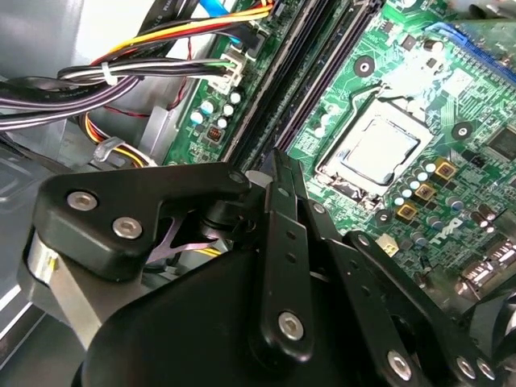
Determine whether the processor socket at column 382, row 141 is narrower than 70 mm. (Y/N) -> Y
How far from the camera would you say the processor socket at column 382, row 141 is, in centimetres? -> 19.9 cm, roughly.
